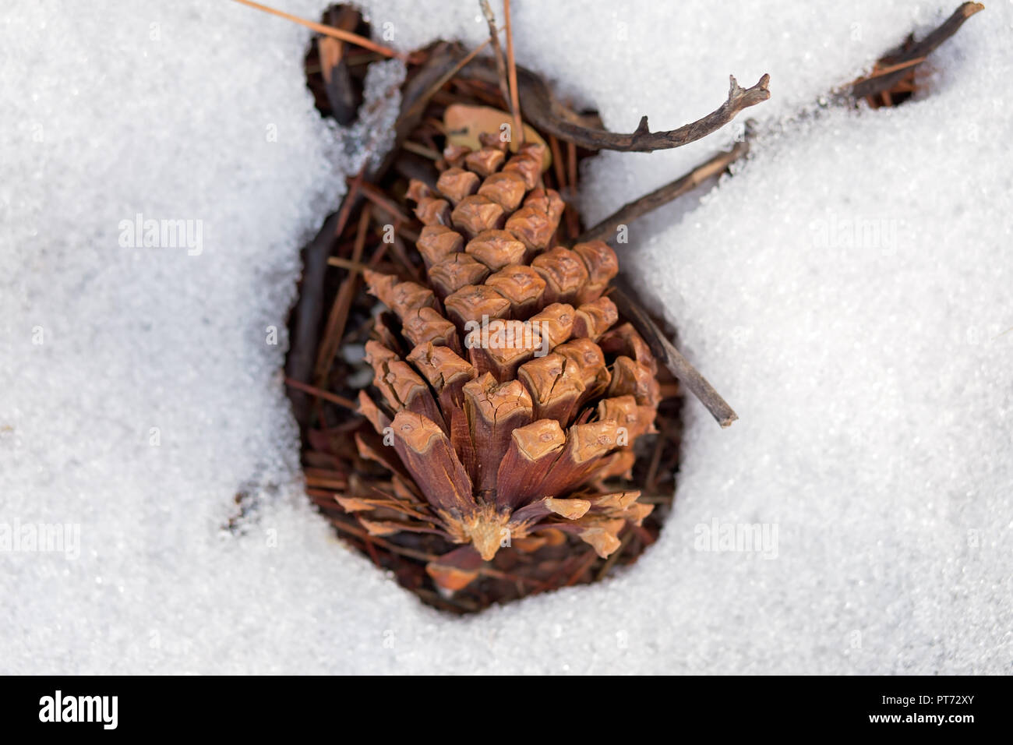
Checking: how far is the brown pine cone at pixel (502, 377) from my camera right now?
21.4 cm

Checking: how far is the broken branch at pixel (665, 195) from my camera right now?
25.5 cm

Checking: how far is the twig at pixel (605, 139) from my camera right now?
24.1 cm

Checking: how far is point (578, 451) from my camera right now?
21.6 cm

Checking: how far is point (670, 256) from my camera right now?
26.3 cm

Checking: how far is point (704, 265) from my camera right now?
26.2 cm

